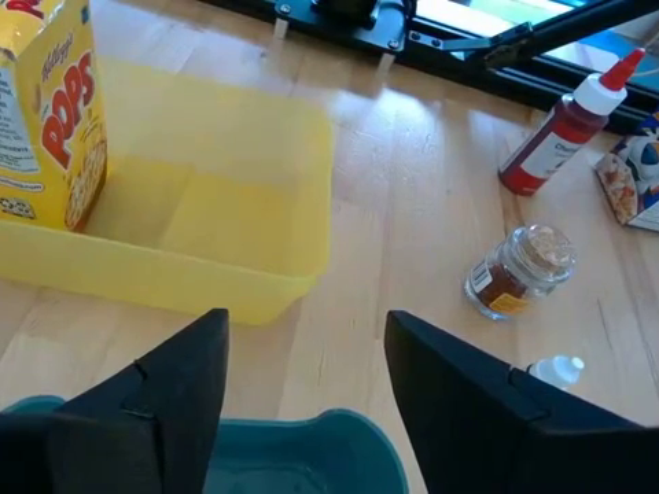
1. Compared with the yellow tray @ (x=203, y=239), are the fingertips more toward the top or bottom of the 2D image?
Bottom.
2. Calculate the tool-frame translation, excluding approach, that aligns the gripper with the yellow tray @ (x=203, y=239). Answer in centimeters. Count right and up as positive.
(-4.9, -3.3)
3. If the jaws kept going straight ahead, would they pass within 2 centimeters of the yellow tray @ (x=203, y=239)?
No.
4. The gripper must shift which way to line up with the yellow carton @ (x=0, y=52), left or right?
left
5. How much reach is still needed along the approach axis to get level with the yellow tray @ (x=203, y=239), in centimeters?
16.9
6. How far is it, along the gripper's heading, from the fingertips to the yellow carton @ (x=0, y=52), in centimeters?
7.3
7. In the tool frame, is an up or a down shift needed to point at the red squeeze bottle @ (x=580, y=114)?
up
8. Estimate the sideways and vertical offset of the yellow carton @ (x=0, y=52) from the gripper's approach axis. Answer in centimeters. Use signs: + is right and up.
(-10.4, 6.8)
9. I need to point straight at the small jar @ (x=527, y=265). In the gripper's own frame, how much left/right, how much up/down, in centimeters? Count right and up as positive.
(13.9, -3.8)
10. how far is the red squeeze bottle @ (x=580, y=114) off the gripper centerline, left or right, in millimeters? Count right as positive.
207
